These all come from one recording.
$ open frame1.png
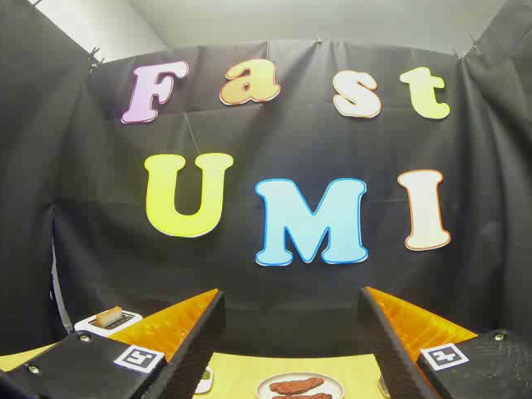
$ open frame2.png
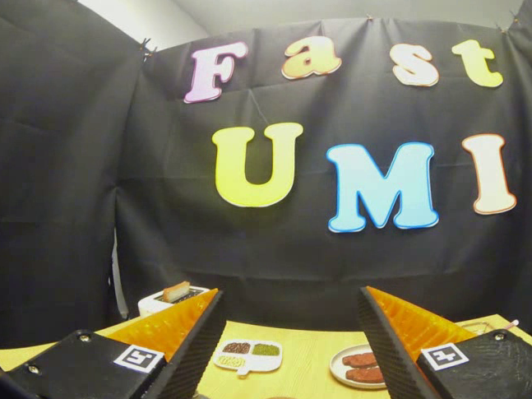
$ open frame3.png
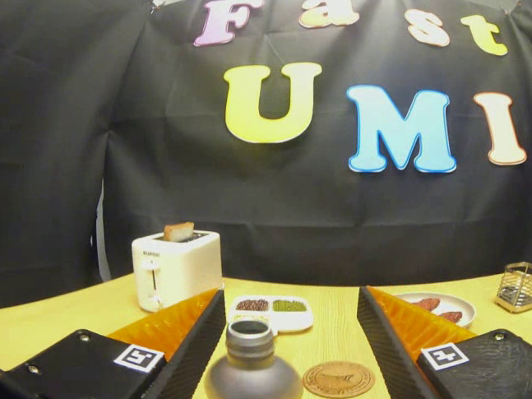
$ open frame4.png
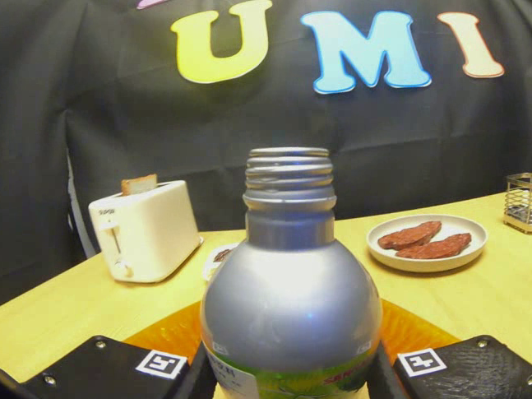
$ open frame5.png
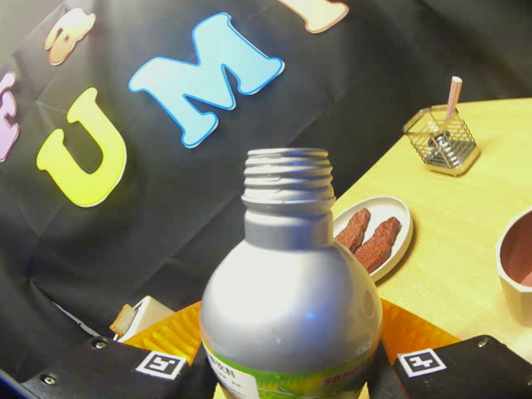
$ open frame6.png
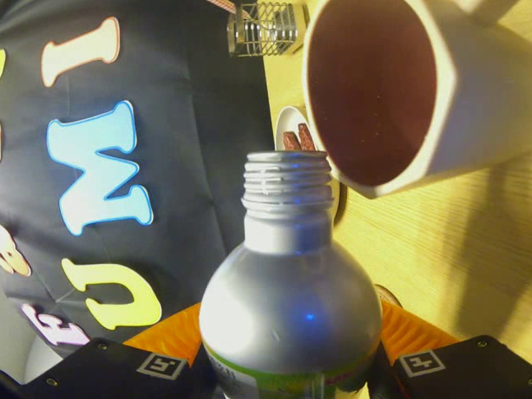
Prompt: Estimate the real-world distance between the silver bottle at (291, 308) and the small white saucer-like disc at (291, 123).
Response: Approximately 436 millimeters

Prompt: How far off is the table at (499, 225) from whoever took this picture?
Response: Approximately 120 millimeters

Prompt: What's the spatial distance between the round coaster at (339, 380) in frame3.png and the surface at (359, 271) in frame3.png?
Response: Approximately 523 millimeters

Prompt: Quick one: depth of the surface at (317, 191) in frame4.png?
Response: Approximately 80 millimeters

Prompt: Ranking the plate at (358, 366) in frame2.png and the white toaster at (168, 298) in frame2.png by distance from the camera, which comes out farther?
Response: The white toaster

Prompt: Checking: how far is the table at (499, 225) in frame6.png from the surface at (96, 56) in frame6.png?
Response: Approximately 888 millimeters

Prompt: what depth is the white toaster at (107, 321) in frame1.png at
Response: Approximately 552 millimeters

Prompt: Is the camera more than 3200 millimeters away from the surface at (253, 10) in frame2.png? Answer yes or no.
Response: No

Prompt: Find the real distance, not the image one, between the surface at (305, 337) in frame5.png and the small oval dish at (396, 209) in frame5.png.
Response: Approximately 416 millimeters

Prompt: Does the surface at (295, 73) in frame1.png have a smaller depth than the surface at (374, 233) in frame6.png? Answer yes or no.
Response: No

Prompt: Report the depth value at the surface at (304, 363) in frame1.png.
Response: Approximately 652 millimeters

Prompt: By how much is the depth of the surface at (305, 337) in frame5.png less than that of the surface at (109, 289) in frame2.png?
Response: 938 millimeters

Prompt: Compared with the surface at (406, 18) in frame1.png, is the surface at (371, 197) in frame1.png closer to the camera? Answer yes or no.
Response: Yes

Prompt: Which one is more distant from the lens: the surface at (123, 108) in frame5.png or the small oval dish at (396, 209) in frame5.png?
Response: The surface at (123, 108) in frame5.png

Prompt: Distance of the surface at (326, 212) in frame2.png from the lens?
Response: Approximately 798 millimeters

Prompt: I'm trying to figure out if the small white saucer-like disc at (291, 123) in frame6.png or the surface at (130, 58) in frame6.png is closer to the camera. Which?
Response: The small white saucer-like disc at (291, 123) in frame6.png

